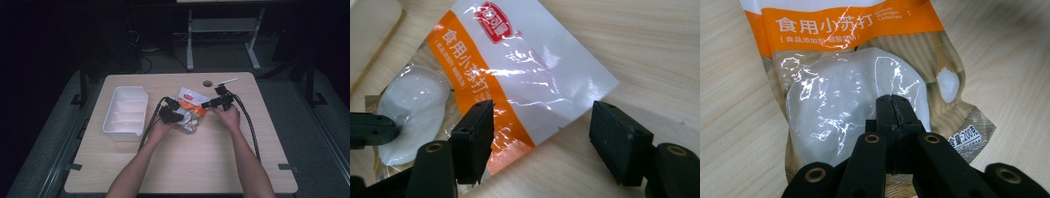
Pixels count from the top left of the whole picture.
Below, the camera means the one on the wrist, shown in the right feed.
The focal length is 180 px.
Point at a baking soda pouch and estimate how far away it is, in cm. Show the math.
Pixel: (857, 82)
Opposite edges: (772, 90), (963, 70)
Size in the image = √((963 - 772)² + (90 - 70)²) = 192 px
Actual size ≈ 13.6 cm
Depth = focal length × actual size / size in the image = 180 × 13.6 / 192 = 12.8 cm
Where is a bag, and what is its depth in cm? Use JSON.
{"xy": [865, 74], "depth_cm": 12.0}
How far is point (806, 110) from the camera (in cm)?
10.5
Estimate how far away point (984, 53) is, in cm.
16.6
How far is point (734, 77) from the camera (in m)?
0.136
